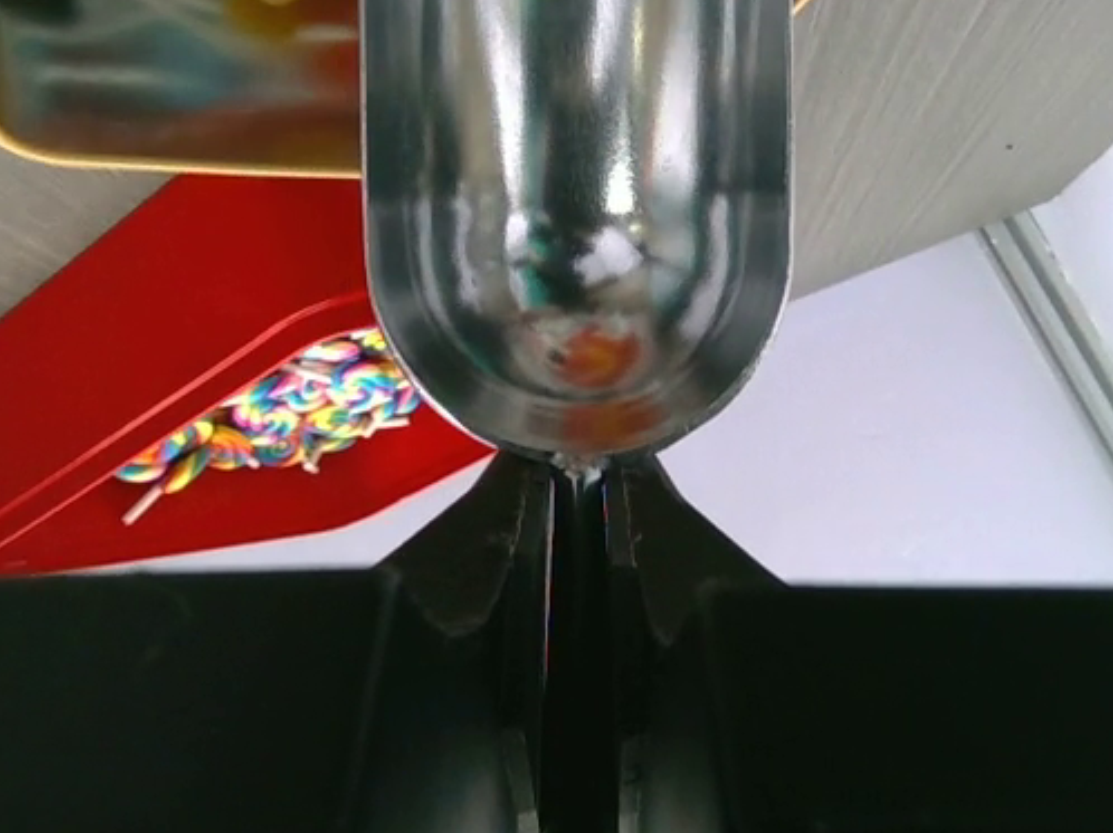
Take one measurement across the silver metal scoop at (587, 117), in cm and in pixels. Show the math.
Physical span ≈ 5.8 cm
Endpoints: (365, 117), (787, 117)
Span in pixels = 787 - 365 = 422 px
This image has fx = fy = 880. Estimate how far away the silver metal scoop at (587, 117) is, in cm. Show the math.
Depth = focal length × physical span / span in pixels = 880 × 5.8 / 422 = 12.1 cm
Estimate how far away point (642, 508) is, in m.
0.091
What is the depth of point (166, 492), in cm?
32.7
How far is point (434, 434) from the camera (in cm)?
39.7
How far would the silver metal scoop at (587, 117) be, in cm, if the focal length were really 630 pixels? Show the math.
Depth = focal length × physical span / span in pixels = 630 × 5.8 / 422 = 8.7 cm
